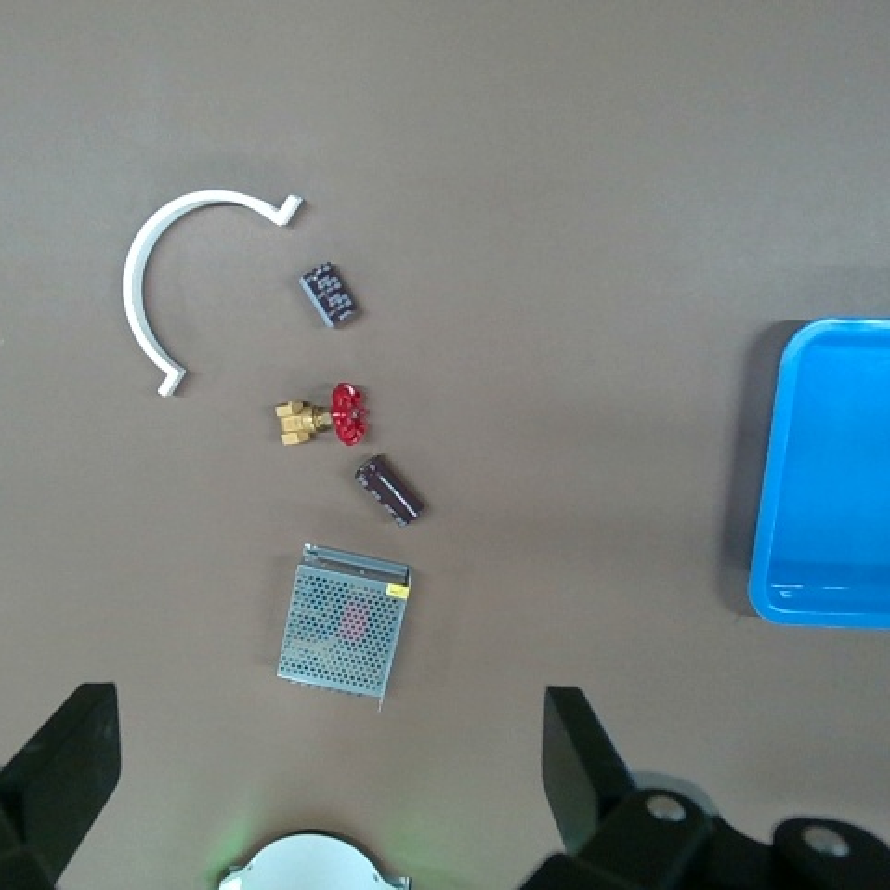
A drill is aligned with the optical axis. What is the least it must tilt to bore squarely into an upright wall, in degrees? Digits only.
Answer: 78
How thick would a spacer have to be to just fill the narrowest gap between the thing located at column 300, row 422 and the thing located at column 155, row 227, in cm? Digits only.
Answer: 7.9
